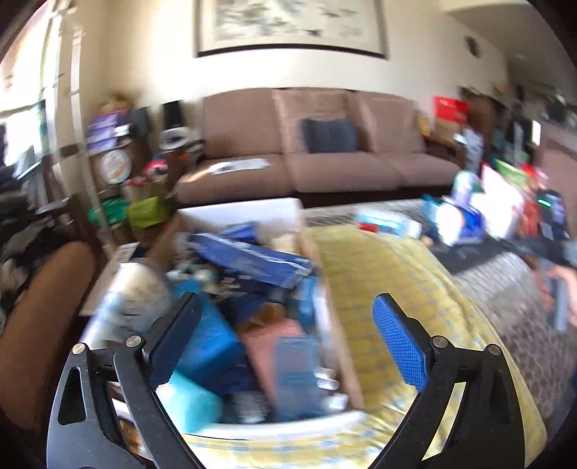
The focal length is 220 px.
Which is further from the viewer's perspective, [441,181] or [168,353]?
[441,181]

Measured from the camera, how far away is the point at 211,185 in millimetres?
1028

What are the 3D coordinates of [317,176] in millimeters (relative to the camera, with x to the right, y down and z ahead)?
(158, -280, 1097)

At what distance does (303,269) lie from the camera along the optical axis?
0.270 meters

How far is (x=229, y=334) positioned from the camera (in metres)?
0.185

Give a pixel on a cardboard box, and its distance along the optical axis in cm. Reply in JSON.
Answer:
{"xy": [344, 354], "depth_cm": 16.4}

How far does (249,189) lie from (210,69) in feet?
3.950

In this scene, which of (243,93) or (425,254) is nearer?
(425,254)

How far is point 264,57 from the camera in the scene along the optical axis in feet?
4.488

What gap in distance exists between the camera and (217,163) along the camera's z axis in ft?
4.092

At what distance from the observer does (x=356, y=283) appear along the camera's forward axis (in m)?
0.379

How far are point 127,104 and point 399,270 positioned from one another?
6.744ft

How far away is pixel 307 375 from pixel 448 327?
26.3 cm

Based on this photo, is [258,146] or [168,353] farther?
[258,146]

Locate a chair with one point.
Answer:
(32, 325)

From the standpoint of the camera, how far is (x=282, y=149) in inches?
57.69

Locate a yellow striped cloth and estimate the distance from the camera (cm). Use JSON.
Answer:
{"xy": [390, 274], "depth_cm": 39.1}

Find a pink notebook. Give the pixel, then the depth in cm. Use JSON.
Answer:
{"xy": [271, 345], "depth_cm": 20.4}

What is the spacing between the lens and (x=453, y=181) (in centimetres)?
120.4

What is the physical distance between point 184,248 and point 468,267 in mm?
594

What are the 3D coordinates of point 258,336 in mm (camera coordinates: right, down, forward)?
(-29, 107, 212)
